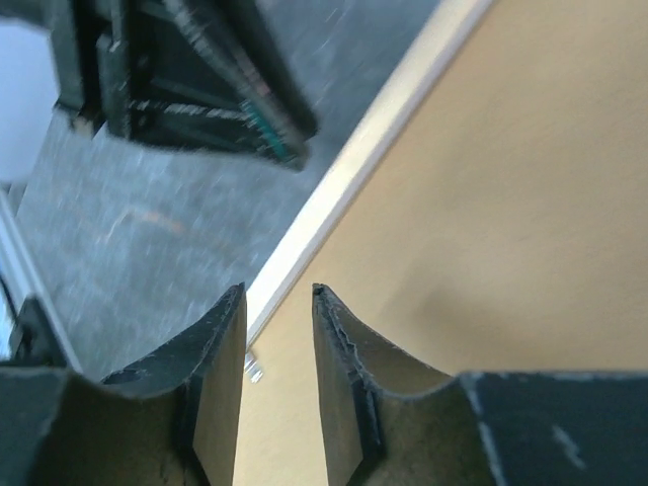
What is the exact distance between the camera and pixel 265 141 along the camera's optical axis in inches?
7.45

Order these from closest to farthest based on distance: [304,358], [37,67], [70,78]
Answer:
[70,78]
[304,358]
[37,67]

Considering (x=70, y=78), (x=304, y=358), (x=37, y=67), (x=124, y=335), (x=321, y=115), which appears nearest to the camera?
(x=70, y=78)

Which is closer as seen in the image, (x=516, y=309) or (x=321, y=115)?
(x=516, y=309)

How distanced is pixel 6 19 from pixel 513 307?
0.217 meters

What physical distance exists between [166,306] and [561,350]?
0.242 metres

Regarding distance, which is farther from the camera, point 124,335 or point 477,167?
point 124,335

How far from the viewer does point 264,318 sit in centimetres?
23.2

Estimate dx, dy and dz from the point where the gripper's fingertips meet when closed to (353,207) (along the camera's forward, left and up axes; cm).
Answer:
(6.2, -2.9, 3.4)

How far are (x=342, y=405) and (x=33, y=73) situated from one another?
60.6 cm

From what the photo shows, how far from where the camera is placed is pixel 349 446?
2.56 inches

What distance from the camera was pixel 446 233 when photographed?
18.3 centimetres

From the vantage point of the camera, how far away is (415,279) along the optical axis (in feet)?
0.617

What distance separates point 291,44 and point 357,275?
0.150m

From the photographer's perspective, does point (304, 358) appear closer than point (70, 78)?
No

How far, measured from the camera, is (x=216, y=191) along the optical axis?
0.285m

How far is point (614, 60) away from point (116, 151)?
35.1 cm

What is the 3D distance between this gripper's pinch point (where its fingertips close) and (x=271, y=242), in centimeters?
10.6

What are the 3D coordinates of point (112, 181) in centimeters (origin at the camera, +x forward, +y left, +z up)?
(36.7, 18.5, 5.4)

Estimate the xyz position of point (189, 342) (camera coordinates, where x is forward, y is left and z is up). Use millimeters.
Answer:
(91, 29, -21)

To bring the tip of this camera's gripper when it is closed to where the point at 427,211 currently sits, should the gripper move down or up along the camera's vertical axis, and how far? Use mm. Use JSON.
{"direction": "up", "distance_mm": 31}

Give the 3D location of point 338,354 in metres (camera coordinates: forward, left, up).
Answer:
(0.086, -0.003, -0.022)

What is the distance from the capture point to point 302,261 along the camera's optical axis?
22.0 centimetres

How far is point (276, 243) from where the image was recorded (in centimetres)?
24.9

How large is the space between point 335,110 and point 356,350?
17.4cm

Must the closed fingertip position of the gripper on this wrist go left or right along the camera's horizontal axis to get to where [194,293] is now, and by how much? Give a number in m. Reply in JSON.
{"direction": "left", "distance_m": 0.071}

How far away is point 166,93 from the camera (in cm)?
17.2
